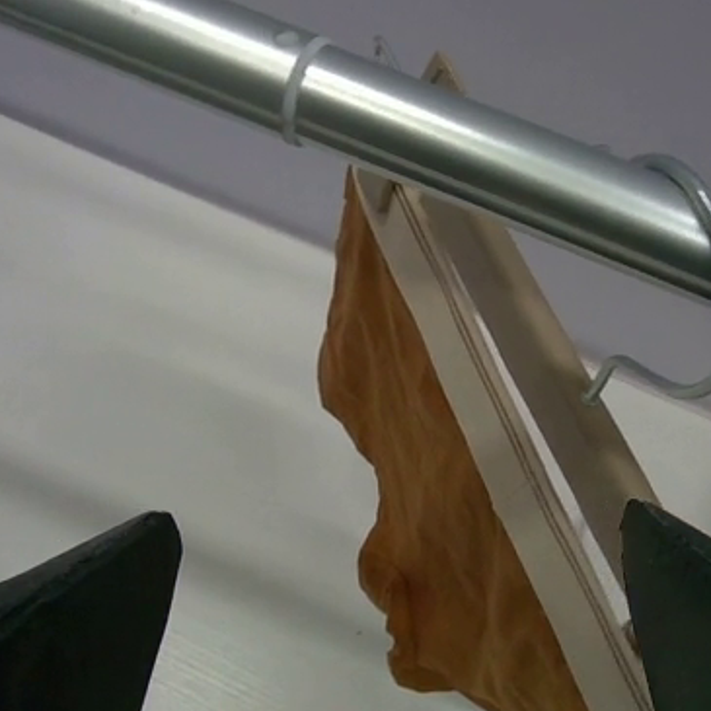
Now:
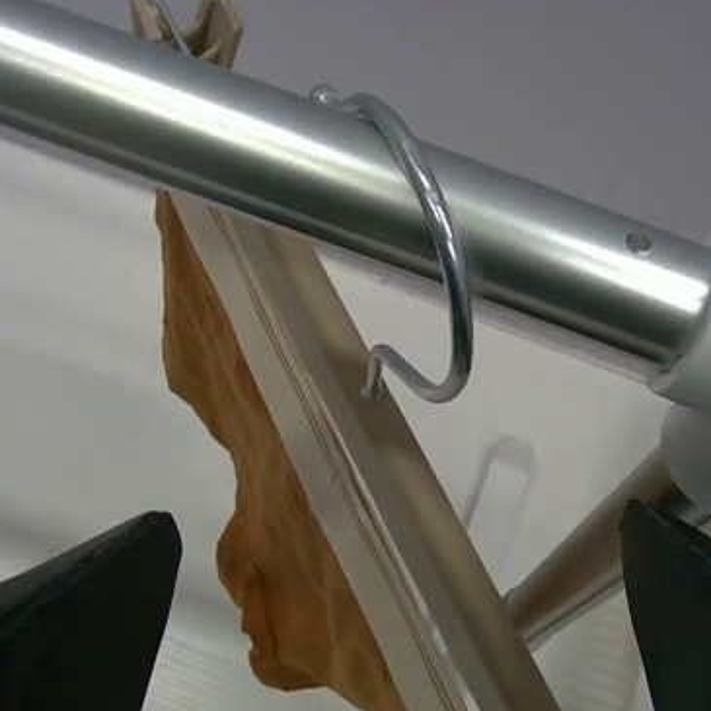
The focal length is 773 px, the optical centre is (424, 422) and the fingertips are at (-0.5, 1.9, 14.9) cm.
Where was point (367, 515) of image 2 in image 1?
[562, 515]
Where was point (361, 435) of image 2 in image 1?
[578, 438]
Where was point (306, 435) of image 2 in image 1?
[499, 443]
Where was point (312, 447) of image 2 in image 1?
[505, 454]
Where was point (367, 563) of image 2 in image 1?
[554, 560]
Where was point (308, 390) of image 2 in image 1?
[509, 401]
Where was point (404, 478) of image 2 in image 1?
[618, 478]
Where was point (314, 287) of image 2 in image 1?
[536, 311]
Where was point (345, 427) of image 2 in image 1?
[555, 432]
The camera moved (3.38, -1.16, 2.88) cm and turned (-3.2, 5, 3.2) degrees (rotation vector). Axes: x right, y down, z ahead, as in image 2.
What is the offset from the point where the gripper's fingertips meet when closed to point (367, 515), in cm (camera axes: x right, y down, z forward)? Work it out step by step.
Same point in image 1: (562, 515)
Lens distortion: small
Without the rotation = (562, 515) rotated by (3.2, -5, -3.2) degrees = (496, 465)
Parallax in x = 496 − 367 = 129 px
Pixels from centre = 496 − 424 = 72 px
Depth = (focal length × move right − pixels from centre × move ahead) / parallax = (773 × 3.38 − 72 × 2.88) / 129 = (2612.74 − 207.36) / 129 = 2405.38 / 129 = 18.6 cm
Right of the camera = (x − centre x) × depth / focal length = (367 − 424) × 18.6 / 773 = -1.4 cm
Down from the camera = (y − centre y) × depth / focal length = (515 − 422) × 18.6 / 773 = 2.2 cm
Offset = (right, down, depth) − fingertips = (-1.4, 2.2, 18.6) − (-0.5, 1.9, 14.9) = (-0.9, 0.3, 3.7) cm
Would closing now pinch that exact spot? no
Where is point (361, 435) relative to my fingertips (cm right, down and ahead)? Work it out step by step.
Same point in image 1: (578, 438)
Lens distortion: small
Without the rotation = (578, 438) rotated by (3.2, -5, -3.2) degrees = (508, 388)
Parallax in x = 508 − 361 = 147 px
Pixels from centre = 508 − 424 = 84 px
Depth = (focal length × move right − pixels from centre × move ahead) / parallax = (773 × 3.38 − 84 × 2.88) / 147 = (2612.74 − 241.92) / 147 = 2370.82 / 147 = 16.1 cm
Right of the camera = (x − centre x) × depth / focal length = (361 − 424) × 16.1 / 773 = -1.3 cm
Down from the camera = (y − centre y) × depth / focal length = (435 − 422) × 16.1 / 773 = 0.3 cm
Offset = (right, down, depth) − fingertips = (-1.3, 0.3, 16.1) − (-0.5, 1.9, 14.9) = (-0.8, -1.6, 1.2) cm
Would closing now pinch that exact spot? no
